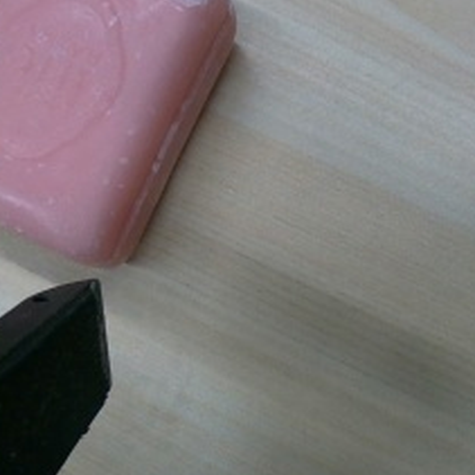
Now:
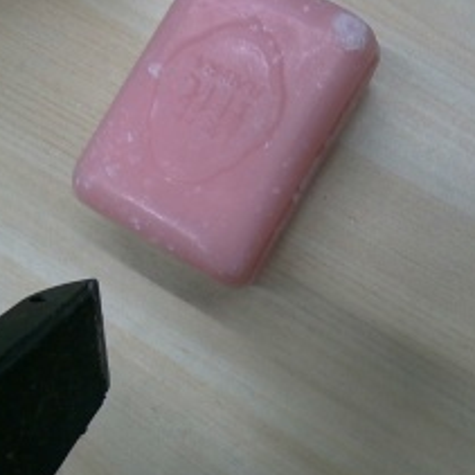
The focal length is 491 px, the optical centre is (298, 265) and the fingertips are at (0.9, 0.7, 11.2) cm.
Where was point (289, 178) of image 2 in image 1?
[138, 147]
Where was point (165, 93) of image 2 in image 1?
out of view
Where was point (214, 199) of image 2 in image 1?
[58, 174]
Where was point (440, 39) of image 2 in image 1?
out of view
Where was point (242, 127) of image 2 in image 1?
[83, 96]
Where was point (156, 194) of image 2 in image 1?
out of view
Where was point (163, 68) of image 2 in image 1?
out of view
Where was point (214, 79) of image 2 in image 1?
[49, 48]
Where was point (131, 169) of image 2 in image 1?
out of view
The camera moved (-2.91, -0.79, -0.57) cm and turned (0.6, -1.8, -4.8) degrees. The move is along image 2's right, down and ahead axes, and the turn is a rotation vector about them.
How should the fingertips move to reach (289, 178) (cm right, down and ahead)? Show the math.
Same point in image 1: (138, 147)
Lens distortion: small
With the camera's turn undone = (138, 147) rotated by (-0.6, 1.8, 4.8) degrees = (165, 141)
Parallax in x = 165 − 289 = -124 px
Pixels from centre = 165 − 298 = -133 px
Depth = (focal length × move right − pixels from centre × move ahead) / parallax = (491 × (-2.91) − (-133) × (-0.57)) / (-124) = (-1428.81 − 75.81) / (-124) = -1504.62 / (-124) = 12.1 cm
Right of the camera = (x − centre x) × depth / focal length = (289 − 298) × 12.1 / 491 = -0.2 cm
Down from the camera = (y − centre y) × depth / focal length = (178 − 265) × 12.1 / 491 = -2.1 cm
Offset = (right, down, depth) − fingertips = (-0.2, -2.1, 12.1) − (0.9, 0.7, 11.2) = (-1.1, -2.8, 0.9) cm
Would the fingertips close on that exact spot? no
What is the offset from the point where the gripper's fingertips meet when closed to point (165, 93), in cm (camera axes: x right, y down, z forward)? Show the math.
Same point in image 1: out of view, so can't triangulate
Depth ≈ 12.2 cm
Right of the camera = (x − centre x) × depth / focal length = (165 − 298) × 12.2 / 491 = -3.3 cm
Down from the camera = (y − centre y) × depth / focal length = (93 − 265) × 12.2 / 491 = -4.3 cm
Offset = (right, down, depth) − fingertips = (-3.3, -4.3, 12.2) − (0.9, 0.7, 11.2) = (-4.2, -5.0, 1.0) cm
Would the fingertips close on that exact spot? no
